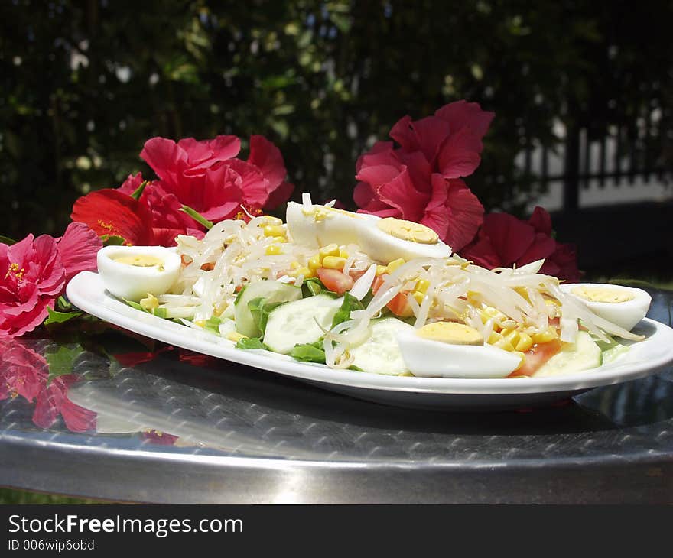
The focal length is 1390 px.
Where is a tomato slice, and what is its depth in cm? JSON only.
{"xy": [537, 358], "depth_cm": 61.8}
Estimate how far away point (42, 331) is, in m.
0.758
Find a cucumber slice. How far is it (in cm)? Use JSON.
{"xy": [300, 322], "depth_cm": 65.2}
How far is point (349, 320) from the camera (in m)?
0.639
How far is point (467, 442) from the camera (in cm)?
58.0
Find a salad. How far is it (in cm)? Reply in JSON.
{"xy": [373, 297], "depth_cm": 64.9}
